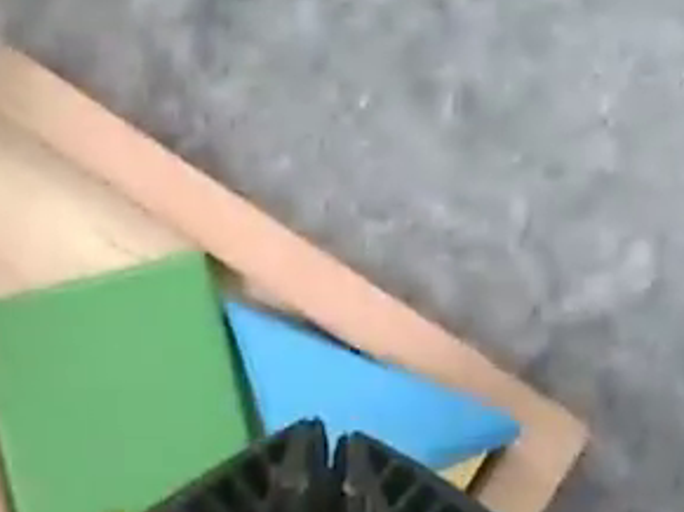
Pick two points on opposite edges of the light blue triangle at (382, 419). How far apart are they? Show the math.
Real span ≈ 3.9 cm
Edge pixels: (241, 360), (479, 459)
Span in the image = √((479 − 241)² + (459 − 360)²) = 258 px
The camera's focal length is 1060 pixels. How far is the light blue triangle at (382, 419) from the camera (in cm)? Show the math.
Depth = focal length × real span / span in the image = 1060 × 3.9 / 258 = 16.0 cm
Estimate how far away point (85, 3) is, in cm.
17.0
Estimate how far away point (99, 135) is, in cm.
16.2
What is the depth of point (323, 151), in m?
0.173
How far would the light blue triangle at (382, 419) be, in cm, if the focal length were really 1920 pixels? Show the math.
Depth = focal length × real span / span in the image = 1920 × 3.9 / 258 = 29.0 cm
